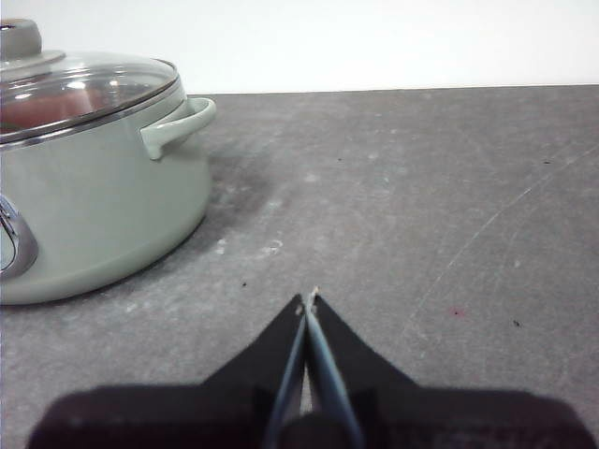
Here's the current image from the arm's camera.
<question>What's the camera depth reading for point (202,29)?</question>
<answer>0.782 meters</answer>
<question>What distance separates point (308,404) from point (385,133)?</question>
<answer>0.420 meters</answer>
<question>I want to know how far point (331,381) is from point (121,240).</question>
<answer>0.270 meters</answer>
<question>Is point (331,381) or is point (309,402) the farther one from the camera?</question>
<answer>point (309,402)</answer>
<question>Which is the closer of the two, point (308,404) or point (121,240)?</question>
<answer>point (308,404)</answer>
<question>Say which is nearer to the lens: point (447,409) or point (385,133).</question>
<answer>point (447,409)</answer>
